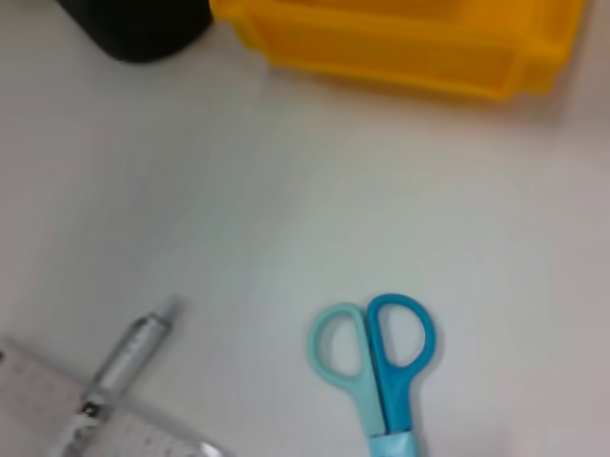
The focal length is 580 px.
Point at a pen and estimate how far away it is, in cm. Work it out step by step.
Pixel: (147, 333)
Opposite edges: (100, 368), (128, 388)
Apparent size = √((128 − 100)² + (388 − 368)²) = 34 px
Actual size ≈ 1.5 cm
Depth = focal length × actual size / apparent size = 580 × 1.5 / 34 = 25.6 cm
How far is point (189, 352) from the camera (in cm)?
25.6
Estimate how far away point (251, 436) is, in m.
0.240
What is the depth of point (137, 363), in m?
0.253
